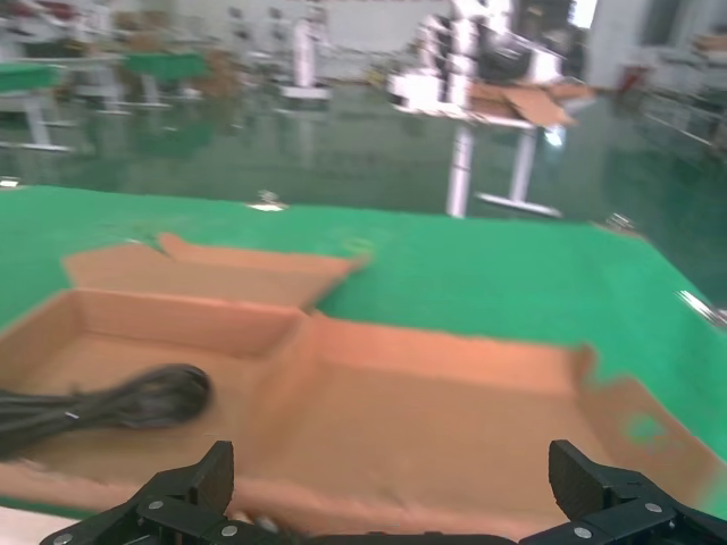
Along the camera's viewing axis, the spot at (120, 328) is 44.4 centimetres out.
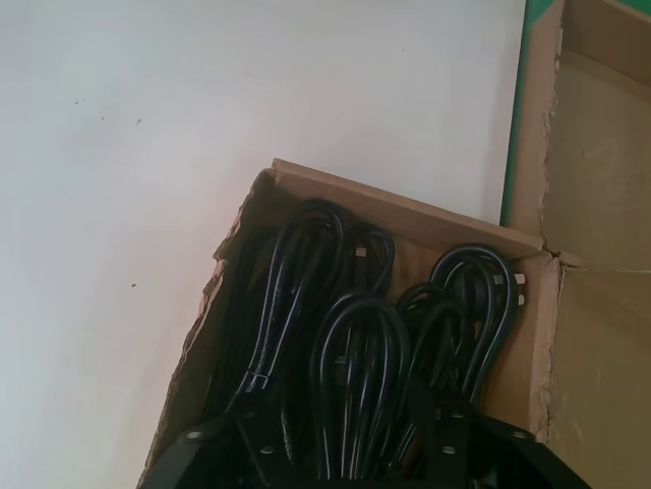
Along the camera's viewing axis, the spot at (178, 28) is 28.0 centimetres out.
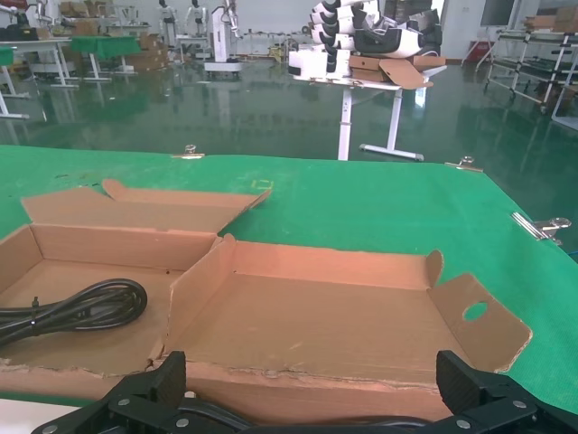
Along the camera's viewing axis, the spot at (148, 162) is 76.2 centimetres out.
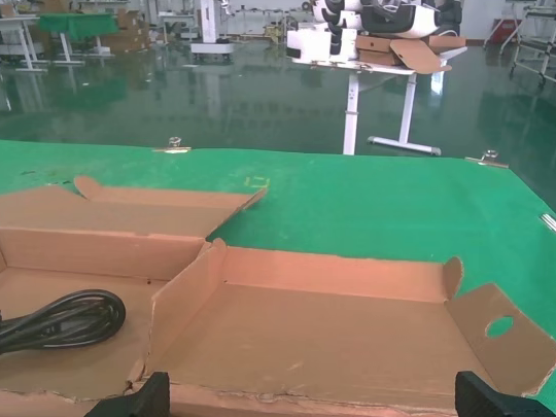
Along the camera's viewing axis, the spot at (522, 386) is 24.0 centimetres out.
